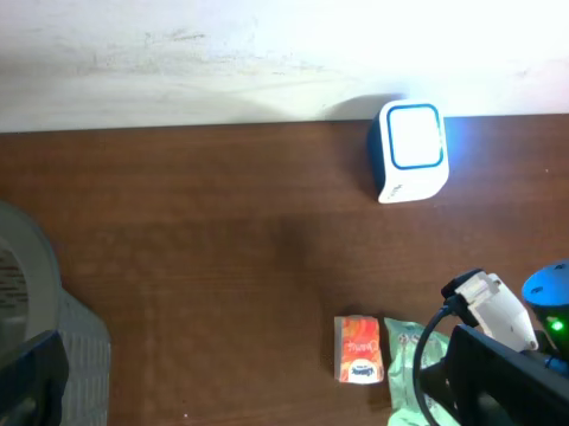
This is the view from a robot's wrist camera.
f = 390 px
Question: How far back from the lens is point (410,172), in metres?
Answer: 0.521

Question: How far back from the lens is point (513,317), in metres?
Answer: 0.336

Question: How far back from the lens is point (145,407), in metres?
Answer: 0.441

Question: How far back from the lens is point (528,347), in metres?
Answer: 0.329

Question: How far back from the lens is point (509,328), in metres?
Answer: 0.330

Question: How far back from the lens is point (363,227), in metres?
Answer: 0.556

